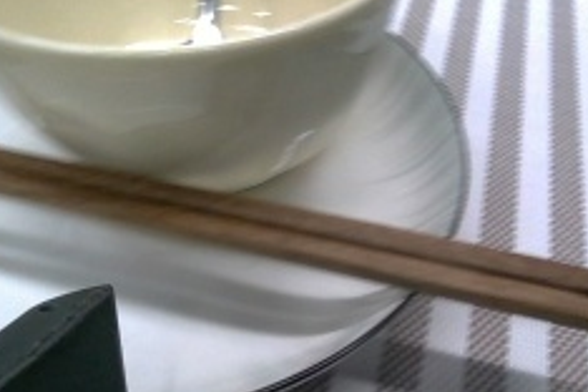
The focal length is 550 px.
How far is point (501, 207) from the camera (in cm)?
18.5
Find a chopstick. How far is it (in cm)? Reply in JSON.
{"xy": [571, 295], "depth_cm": 11.8}
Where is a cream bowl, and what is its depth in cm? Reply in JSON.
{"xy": [209, 116], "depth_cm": 11.9}
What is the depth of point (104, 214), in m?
0.133
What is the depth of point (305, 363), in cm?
11.7
